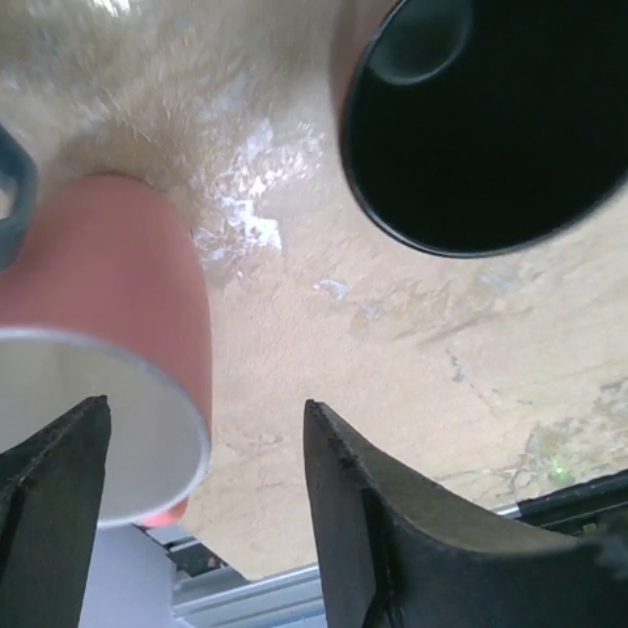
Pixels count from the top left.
Which direction, as seen by the camera, would carry the black mug at <510, 118> toward the pink mug at <105, 288> rather than away from it: left or right?
left

Is the statement 'the black mug at <510, 118> is to the left of the gripper, as the camera sees it' false or true?
false

If the camera pans left, will the pink mug at <105, 288> drift toward the middle of the frame?
yes

